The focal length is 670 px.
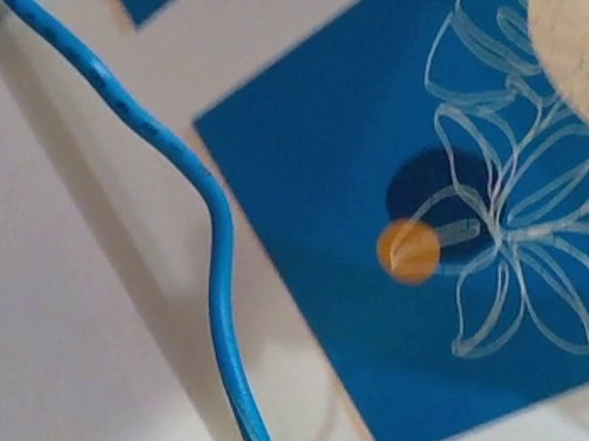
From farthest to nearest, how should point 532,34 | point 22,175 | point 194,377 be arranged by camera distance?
1. point 194,377
2. point 22,175
3. point 532,34

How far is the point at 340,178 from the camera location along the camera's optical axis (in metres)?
0.664

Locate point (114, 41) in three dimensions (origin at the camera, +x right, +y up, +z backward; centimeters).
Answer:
(-19.2, 19.0, -71.8)

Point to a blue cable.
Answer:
(221, 275)

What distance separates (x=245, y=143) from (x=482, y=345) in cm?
31.0

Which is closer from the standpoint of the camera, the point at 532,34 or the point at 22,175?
the point at 532,34

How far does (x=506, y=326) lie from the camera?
0.633 m

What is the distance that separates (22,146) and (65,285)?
0.505 feet

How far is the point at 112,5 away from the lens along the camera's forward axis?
712mm

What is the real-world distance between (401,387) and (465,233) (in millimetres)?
173

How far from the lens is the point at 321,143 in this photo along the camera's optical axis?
665 millimetres

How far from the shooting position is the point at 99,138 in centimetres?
74.3

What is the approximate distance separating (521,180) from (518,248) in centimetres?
6.3

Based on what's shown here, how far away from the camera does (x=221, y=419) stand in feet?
2.430

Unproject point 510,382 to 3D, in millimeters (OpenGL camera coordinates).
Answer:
(208, -157, -640)

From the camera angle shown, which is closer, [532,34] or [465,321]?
[532,34]

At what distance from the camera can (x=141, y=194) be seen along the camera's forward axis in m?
0.738

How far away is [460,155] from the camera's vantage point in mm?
624
